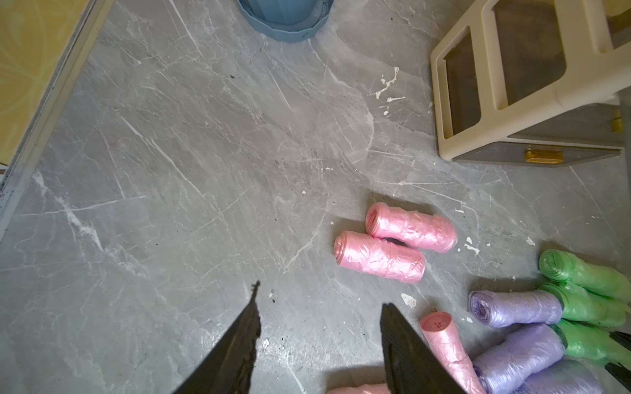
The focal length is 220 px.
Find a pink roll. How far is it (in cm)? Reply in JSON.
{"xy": [426, 231], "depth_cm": 25.5}
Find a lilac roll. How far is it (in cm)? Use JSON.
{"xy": [500, 309], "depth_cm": 25.5}
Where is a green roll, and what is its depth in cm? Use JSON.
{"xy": [562, 266], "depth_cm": 28.7}
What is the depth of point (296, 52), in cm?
29.8
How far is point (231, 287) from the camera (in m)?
0.242
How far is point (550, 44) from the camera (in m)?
0.190
